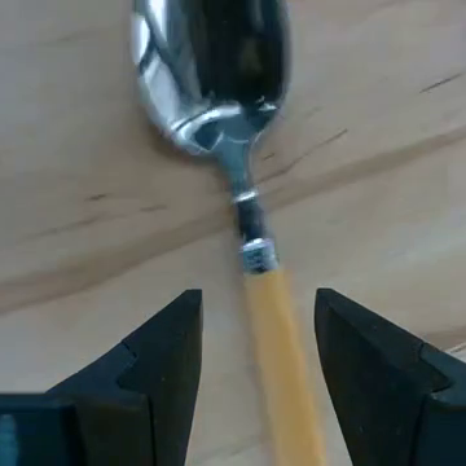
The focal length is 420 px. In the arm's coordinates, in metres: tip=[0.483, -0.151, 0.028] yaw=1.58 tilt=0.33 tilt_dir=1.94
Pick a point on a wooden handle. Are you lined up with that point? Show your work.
Wooden handle: at (278, 347)
Spot straight below the gripper: (225, 271)
Error right in the image ≈ 0.020 m
Error up in the image ≈ -0.030 m
Image right, in the arm's axes = (cos(yaw), sin(yaw)) = (cos(1.58), sin(1.58)) = (-0.009, 1.000)
Image up, in the arm's axes = (-sin(yaw), cos(yaw)) = (-1.000, -0.009)
Move = error right × image right + error up × image up = 0.020 × (-0.009, 1.000) + (-0.030) × (-1.000, -0.009) = (0.030, 0.020) m
Target = tip + move = (0.483, -0.151) + (0.030, 0.020) = (0.513, -0.131) m
Distance to move = √(0.030² + 0.020²) = 0.036 m
Lined up (within 0.02 m)? 0.036 ≥ 0.02, so no
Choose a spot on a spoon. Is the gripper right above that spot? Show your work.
Spoon: at (210, 45)
Spot straight below the gripper: (225, 271)
Error right in the image ≈ -0.007 m
Error up in the image ≈ 0.068 m
Image right, in the arm's axes = (cos(yaw), sin(yaw)) = (cos(1.58), sin(1.58)) = (-0.009, 1.000)
Image up, in the arm's axes = (-sin(yaw), cos(yaw)) = (-1.000, -0.009)
Move = error right × image right + error up × image up = -0.007 × (-0.009, 1.000) + 0.068 × (-1.000, -0.009) = (-0.068, -0.008) m
Target = tip + move = (0.483, -0.151) + (-0.068, -0.008) = (0.415, -0.159) m
Distance to move = √((-0.068)² + (-0.008)²) = 0.068 m
Lined up (within 0.02 m)? 0.068 ≥ 0.02, so no
